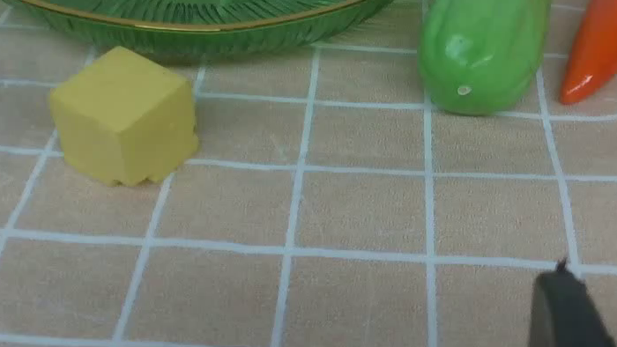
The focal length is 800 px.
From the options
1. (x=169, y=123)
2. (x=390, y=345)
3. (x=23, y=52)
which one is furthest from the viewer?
(x=23, y=52)

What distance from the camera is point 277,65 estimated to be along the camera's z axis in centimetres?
34.5

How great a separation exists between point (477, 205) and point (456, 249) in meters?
0.023

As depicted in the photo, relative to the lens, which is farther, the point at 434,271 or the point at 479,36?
the point at 479,36

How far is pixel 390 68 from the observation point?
34.4 centimetres

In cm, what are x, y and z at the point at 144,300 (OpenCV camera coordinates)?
(-5.2, 4.1, 25.9)

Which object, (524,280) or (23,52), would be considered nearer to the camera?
(524,280)

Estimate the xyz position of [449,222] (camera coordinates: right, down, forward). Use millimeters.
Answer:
(50, 17, 281)

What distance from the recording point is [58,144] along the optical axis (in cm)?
31.0

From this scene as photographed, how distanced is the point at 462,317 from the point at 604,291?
0.049 m

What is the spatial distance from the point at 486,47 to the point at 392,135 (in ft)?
0.163

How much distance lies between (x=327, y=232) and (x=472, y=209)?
0.175 ft

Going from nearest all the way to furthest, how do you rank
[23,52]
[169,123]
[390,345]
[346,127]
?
[390,345], [169,123], [346,127], [23,52]

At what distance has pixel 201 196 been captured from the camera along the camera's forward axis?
29.1 centimetres

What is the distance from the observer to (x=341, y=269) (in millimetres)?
267

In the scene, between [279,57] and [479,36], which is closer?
[479,36]

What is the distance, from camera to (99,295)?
0.855 feet

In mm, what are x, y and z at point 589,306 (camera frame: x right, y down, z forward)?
(35, 16, 99)

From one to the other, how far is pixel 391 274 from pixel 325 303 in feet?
0.081

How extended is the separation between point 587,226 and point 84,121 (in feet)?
0.583

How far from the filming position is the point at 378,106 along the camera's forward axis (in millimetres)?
327

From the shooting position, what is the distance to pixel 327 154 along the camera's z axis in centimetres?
30.6

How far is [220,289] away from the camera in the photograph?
0.262m
